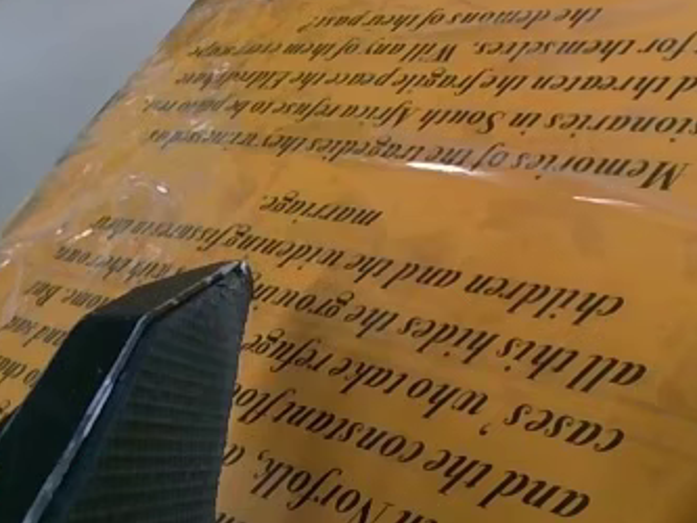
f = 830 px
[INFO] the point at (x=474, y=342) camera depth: 112 millimeters
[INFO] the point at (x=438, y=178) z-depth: 136 millimeters
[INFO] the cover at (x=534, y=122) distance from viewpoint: 134 millimeters
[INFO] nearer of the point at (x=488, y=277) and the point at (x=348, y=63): the point at (x=488, y=277)
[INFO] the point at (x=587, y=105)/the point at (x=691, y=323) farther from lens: the point at (x=587, y=105)
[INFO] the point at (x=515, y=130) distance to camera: 134 millimeters
